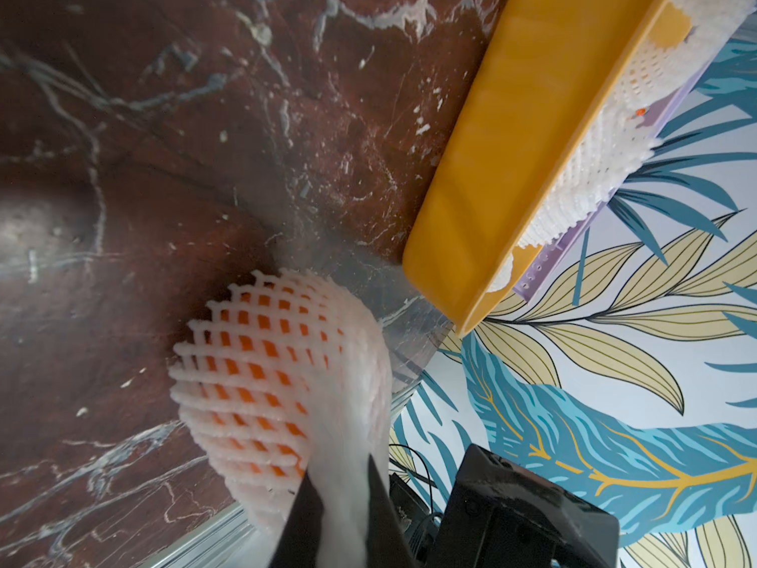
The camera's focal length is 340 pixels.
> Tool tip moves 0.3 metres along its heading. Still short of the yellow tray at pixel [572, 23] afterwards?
Nope.
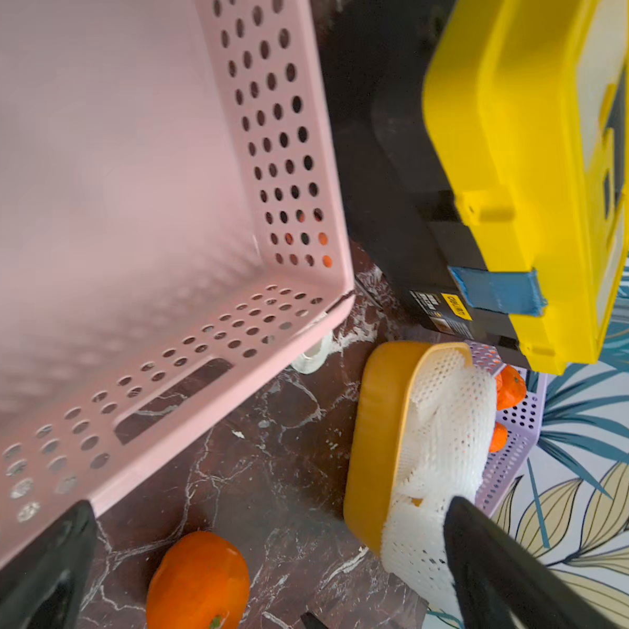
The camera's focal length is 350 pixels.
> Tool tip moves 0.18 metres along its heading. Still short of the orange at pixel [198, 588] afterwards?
Nope.
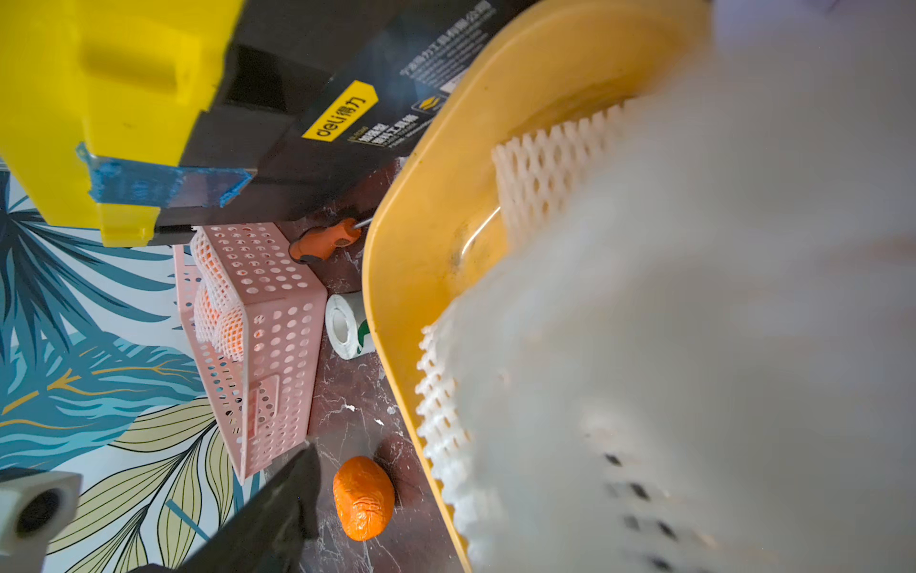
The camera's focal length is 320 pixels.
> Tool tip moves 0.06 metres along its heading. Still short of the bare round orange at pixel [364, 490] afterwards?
Yep.
